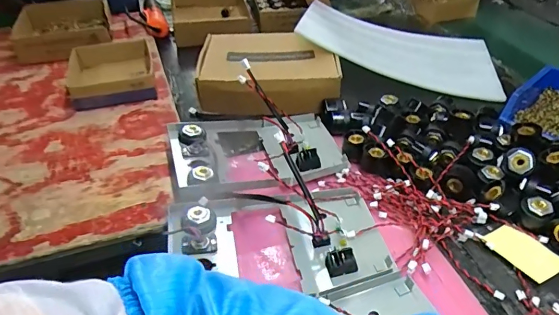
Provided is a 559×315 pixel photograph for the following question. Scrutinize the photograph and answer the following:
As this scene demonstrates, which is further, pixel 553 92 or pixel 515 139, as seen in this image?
pixel 553 92

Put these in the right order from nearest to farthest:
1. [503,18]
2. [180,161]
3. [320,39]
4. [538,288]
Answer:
[538,288], [180,161], [320,39], [503,18]

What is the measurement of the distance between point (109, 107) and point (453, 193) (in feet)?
1.809

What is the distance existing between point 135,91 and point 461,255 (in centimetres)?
56.1

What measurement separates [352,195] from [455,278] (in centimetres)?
15.7

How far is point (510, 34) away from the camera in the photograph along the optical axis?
1.149 meters

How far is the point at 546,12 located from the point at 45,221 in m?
1.334

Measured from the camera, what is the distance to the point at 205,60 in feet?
2.623

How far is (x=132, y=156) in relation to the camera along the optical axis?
61.5 cm

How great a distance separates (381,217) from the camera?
0.501m

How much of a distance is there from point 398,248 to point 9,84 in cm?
71.8

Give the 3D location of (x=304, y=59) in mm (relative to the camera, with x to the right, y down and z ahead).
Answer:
(48, -175, 769)

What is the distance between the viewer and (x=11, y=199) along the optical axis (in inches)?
21.75

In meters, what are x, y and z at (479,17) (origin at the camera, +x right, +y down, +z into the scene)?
(0.590, -0.409, 1.213)

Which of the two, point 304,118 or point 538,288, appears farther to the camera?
point 304,118

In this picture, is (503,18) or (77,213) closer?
(77,213)

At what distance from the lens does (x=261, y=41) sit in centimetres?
80.8

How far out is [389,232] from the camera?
0.474 metres

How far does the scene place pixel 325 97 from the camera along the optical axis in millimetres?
704

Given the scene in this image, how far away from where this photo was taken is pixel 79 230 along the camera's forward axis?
1.651ft

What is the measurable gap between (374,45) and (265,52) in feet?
0.731

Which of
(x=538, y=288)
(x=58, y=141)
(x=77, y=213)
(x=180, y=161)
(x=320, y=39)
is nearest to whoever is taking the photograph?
(x=538, y=288)

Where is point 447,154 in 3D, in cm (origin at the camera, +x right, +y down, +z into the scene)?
(23.8, -0.4, 57.6)
